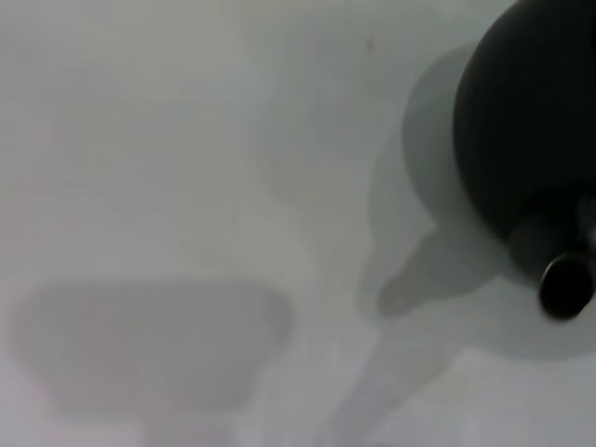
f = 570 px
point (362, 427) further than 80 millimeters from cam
yep

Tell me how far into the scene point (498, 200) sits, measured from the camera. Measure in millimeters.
189

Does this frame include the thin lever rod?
nope

